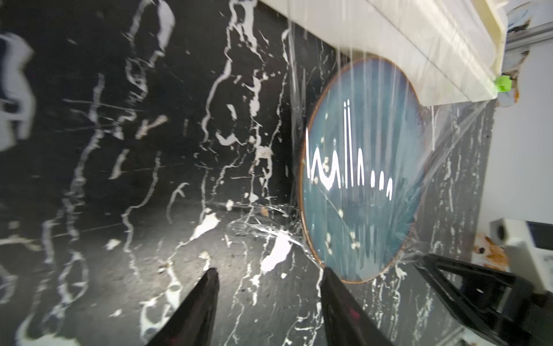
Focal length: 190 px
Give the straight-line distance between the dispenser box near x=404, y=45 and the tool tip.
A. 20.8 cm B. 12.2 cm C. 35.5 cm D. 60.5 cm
A. 20.8 cm
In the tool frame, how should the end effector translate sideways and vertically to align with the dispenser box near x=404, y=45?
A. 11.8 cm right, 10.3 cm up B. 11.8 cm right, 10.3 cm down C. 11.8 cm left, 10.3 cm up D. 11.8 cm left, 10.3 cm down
A. 11.8 cm right, 10.3 cm up
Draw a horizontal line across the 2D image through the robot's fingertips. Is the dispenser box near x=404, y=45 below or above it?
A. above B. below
A. above
